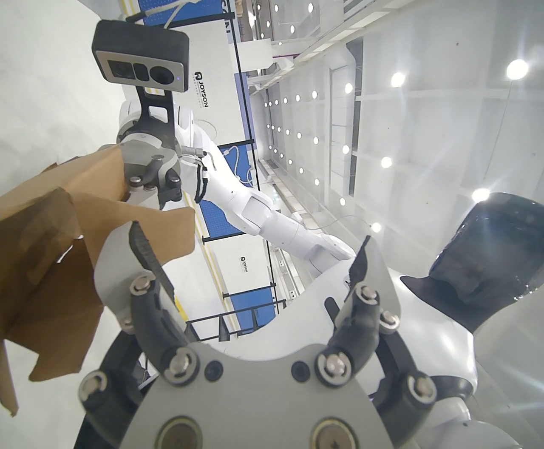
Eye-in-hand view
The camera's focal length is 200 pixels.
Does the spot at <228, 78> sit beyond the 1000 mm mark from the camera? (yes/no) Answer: yes
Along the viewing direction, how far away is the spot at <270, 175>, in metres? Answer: Estimated at 6.932 m.
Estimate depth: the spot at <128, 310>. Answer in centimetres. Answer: Close to 8.1 cm.
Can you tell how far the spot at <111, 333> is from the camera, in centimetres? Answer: 35.2 cm from the camera.
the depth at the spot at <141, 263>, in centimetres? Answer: I'd estimate 9.3 cm.
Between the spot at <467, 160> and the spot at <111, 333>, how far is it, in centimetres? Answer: ~435.9 cm
